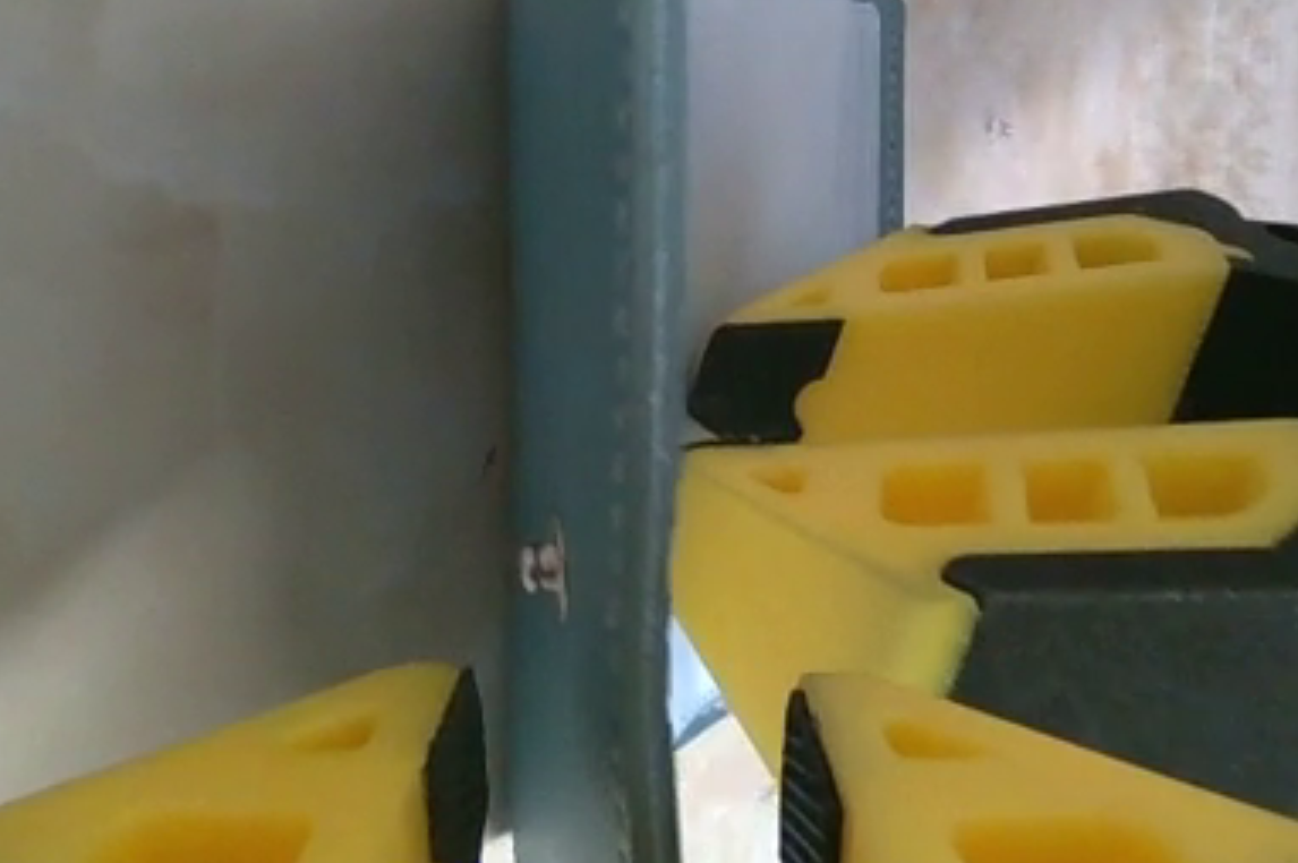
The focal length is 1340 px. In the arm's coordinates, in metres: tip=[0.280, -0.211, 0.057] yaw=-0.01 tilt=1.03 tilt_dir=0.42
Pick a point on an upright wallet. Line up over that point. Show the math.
Upright wallet: at (596, 270)
Going straight down, the gripper lands at: (218, 604)
Error right in the picture ≈ 0.007 m
Error up in the picture ≈ 0.032 m
Picture right, in the arm's axes = (cos(yaw), sin(yaw)) = (cos(-0.01), sin(-0.01)) = (1.000, -0.010)
Picture up, in the arm's axes = (-sin(yaw), cos(yaw)) = (0.010, 1.000)
Move = error right × picture right + error up × picture up = 0.007 × (1.000, -0.010) + 0.032 × (0.010, 1.000) = (0.007, 0.032) m
Target = tip + move = (0.280, -0.211) + (0.007, 0.032) = (0.287, -0.179) m
Length of the move = √(0.007² + 0.032²) = 0.033 m
Lined up before the move (within 0.02 m)? 0.033 ≥ 0.02, so no
